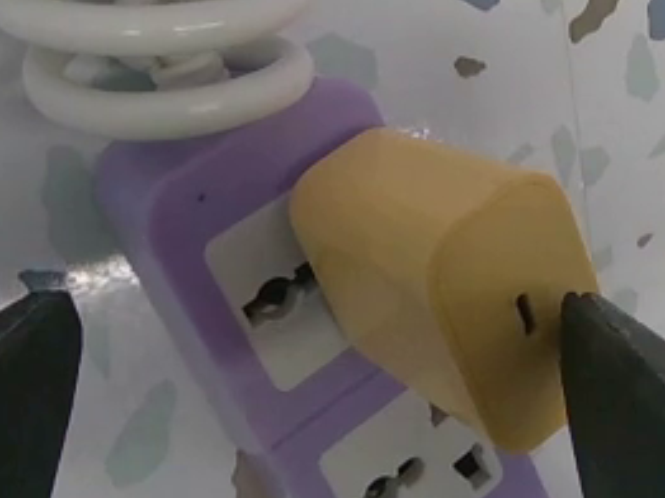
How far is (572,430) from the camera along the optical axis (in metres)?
0.141

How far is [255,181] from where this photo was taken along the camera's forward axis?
0.172 meters

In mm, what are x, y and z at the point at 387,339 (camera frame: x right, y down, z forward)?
(9, 14, 165)

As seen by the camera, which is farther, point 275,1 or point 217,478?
point 217,478

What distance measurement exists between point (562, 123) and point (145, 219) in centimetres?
11.2

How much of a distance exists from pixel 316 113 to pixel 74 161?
1.96 inches

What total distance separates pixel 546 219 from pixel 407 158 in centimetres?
2.6

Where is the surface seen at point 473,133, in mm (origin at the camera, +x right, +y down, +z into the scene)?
(32, -27, 225)

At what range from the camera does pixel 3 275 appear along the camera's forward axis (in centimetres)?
19.1

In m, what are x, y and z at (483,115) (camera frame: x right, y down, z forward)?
(0.035, -0.031, 0.225)

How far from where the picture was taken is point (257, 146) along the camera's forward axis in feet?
0.560

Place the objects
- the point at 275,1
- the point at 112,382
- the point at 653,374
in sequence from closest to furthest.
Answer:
the point at 653,374 < the point at 275,1 < the point at 112,382

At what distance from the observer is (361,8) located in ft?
0.673

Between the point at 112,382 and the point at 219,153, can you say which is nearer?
the point at 219,153

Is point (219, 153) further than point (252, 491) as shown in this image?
No

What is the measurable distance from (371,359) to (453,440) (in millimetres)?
38

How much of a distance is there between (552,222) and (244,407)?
0.070 m

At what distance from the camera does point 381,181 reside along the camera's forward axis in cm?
15.6

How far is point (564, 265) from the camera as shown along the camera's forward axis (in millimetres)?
149

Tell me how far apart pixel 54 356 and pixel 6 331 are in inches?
0.62

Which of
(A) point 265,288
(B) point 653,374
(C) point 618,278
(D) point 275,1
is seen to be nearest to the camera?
(B) point 653,374

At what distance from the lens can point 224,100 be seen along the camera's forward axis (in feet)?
0.515

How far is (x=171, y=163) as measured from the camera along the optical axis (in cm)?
16.8
